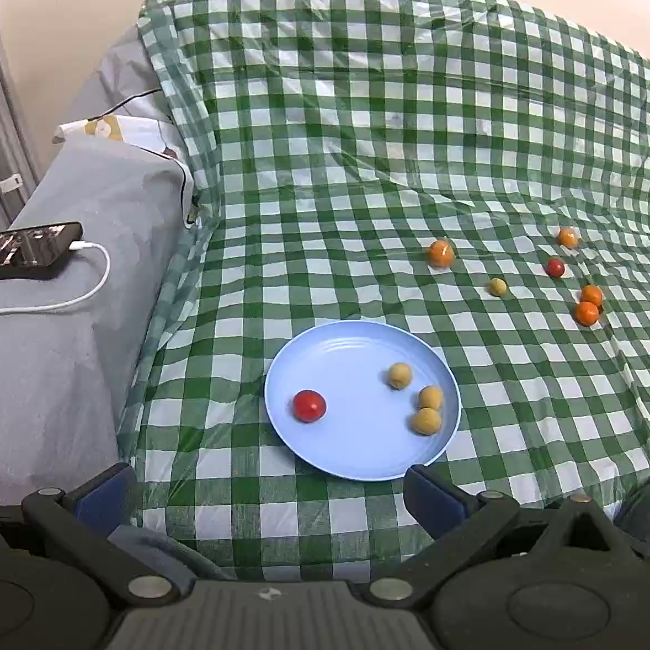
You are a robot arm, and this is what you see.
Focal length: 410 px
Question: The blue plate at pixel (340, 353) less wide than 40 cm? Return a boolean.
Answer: true

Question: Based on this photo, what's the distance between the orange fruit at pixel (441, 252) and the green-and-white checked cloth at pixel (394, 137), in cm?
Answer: 25.9 cm

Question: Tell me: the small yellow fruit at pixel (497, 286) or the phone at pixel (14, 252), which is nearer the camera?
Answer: the phone

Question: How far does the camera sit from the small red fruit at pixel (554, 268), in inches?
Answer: 20.3 in

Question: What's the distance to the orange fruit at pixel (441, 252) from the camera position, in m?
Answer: 0.529 m

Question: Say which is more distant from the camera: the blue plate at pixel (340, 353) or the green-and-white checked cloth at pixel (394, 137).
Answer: the green-and-white checked cloth

